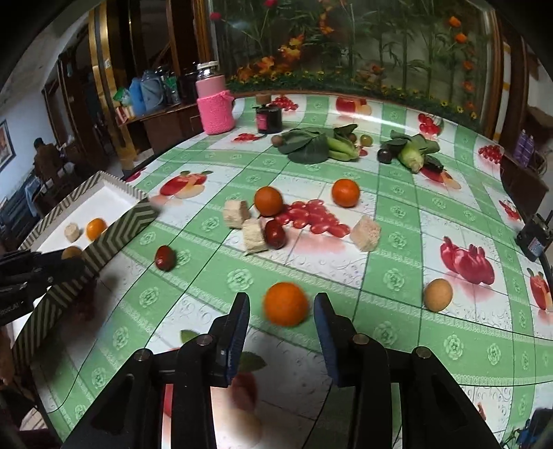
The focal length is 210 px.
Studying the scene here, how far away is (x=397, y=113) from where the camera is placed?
1.222ft

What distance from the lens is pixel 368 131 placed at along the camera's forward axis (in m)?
0.411

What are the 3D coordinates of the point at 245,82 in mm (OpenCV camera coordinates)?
(-205, -1030, 1046)

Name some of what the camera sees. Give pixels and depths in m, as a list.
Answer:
- table (397,241): 0.192 m
- tangerine (286,303): 0.134 m

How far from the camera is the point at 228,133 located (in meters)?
0.442

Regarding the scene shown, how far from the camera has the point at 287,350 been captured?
0.438 feet

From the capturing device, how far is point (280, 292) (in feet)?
0.453

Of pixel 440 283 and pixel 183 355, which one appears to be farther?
pixel 440 283

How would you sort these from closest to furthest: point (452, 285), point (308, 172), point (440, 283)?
point (440, 283) < point (452, 285) < point (308, 172)

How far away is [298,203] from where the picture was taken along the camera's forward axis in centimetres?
23.8

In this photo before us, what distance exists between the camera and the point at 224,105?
15.80 inches

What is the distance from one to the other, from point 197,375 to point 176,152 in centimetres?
46.7

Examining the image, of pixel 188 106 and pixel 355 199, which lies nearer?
pixel 355 199

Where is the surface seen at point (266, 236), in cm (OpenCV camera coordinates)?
(-1.0, -0.8, 18.5)

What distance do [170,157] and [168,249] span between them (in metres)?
0.296

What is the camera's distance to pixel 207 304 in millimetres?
161

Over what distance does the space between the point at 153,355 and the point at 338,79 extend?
4.464ft

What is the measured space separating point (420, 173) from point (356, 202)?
18.5cm
